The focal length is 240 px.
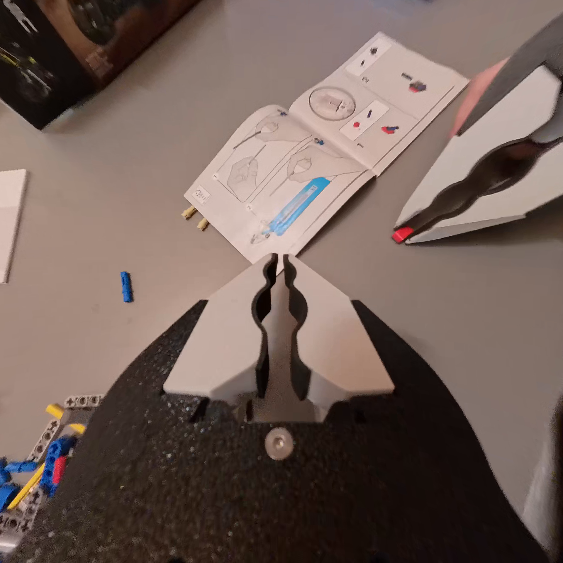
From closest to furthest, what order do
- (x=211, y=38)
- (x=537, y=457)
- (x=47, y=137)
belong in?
1. (x=537, y=457)
2. (x=47, y=137)
3. (x=211, y=38)

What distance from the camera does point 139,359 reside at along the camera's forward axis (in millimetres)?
73

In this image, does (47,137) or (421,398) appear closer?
(421,398)

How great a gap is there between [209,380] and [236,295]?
1.58 inches

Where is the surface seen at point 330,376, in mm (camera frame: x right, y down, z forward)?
(14, 27, 68)

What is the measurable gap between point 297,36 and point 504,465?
1.307ft

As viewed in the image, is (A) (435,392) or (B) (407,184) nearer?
(A) (435,392)

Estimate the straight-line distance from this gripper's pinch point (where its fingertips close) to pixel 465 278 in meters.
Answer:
0.140

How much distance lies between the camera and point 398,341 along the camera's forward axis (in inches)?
3.11

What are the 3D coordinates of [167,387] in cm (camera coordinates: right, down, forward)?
(-3.1, 2.9, 6.5)

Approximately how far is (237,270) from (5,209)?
0.679 feet

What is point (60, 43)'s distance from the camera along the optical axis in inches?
7.60

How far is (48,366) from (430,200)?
0.291m

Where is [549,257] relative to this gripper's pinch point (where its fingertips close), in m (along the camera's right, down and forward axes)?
(0.203, -0.004, 0.026)

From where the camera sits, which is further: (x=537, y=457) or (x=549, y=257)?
(x=549, y=257)

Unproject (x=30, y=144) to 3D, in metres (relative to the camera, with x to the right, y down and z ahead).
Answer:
(-0.232, -0.127, 0.219)

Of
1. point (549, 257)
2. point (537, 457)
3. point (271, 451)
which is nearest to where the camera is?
point (271, 451)

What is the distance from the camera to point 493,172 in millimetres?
197

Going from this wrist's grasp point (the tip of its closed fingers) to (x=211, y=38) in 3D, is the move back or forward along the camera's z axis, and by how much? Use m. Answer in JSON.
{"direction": "forward", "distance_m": 0.094}

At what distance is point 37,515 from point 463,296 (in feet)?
1.003

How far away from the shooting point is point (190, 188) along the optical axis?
192 millimetres

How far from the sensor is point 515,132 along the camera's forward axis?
0.131 meters

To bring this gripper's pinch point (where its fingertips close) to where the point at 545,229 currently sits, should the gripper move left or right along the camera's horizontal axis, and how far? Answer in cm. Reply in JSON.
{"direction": "right", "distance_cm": 20.6}

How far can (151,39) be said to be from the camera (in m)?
0.241

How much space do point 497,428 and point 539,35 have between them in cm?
21.9

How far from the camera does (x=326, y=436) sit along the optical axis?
0.168ft

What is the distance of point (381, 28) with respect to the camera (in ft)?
0.795
